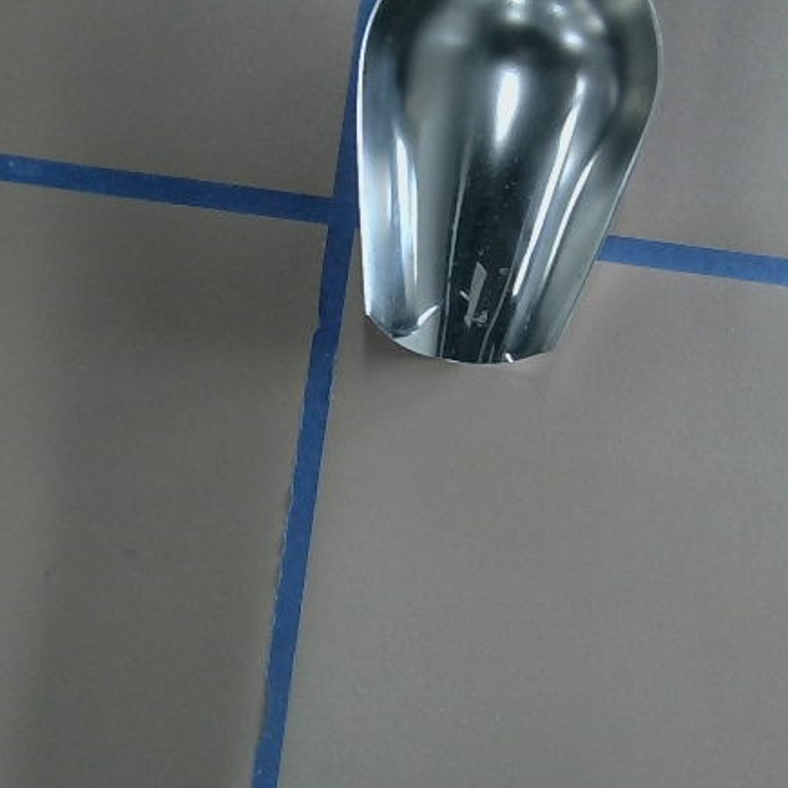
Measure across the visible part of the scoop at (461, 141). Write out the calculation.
True size: about 9.4 cm
Endpoints: (355, 141), (640, 141)
Apparent size = 640 - 355 = 285 px
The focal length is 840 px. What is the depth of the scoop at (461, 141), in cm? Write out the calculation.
Depth = focal length * true size / apparent size = 840 * 9.4 / 285 = 27.7 cm
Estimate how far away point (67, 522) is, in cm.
32.2
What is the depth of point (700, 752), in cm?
31.9
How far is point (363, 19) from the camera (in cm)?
31.4
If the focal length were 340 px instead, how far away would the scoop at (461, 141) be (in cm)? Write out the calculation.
Depth = focal length * true size / apparent size = 340 * 9.4 / 285 = 11.2 cm
